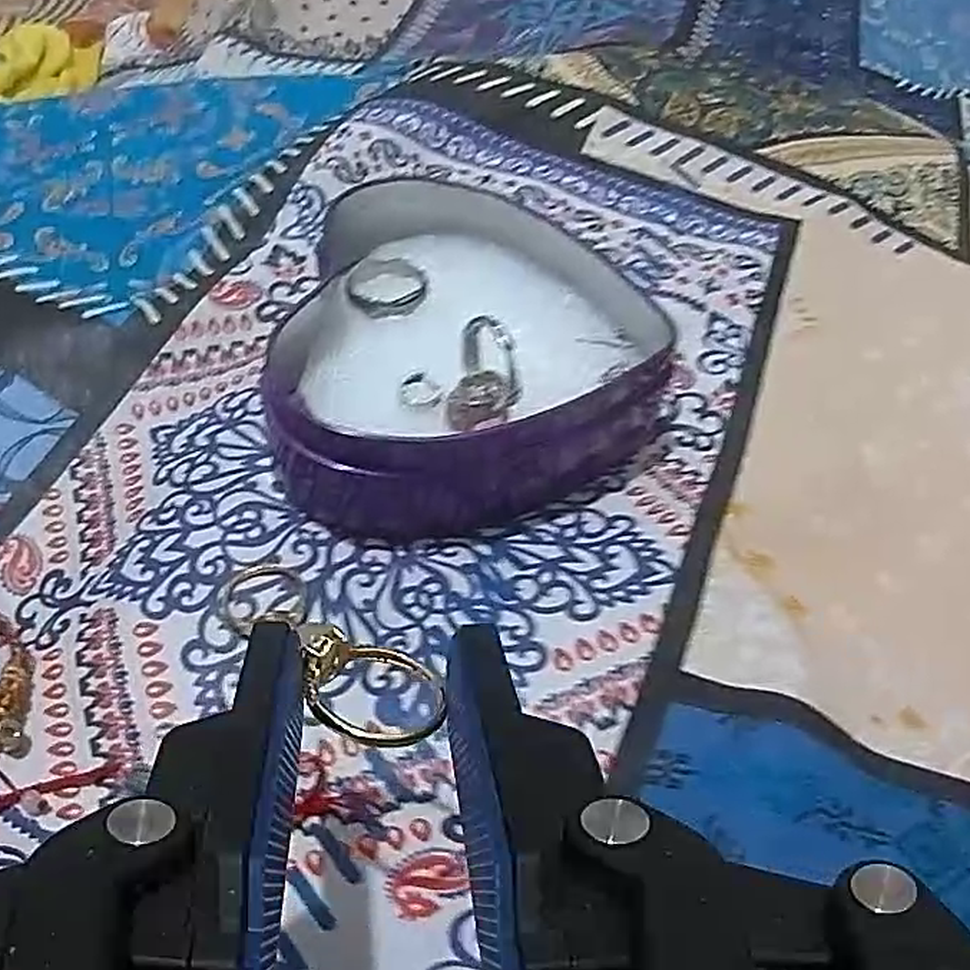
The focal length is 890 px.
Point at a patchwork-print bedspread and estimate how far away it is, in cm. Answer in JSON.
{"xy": [933, 585], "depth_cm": 19.3}
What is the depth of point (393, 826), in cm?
15.5
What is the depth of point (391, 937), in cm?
13.5
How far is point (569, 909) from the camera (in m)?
0.070
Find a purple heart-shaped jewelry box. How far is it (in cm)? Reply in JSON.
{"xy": [384, 487], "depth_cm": 19.5}
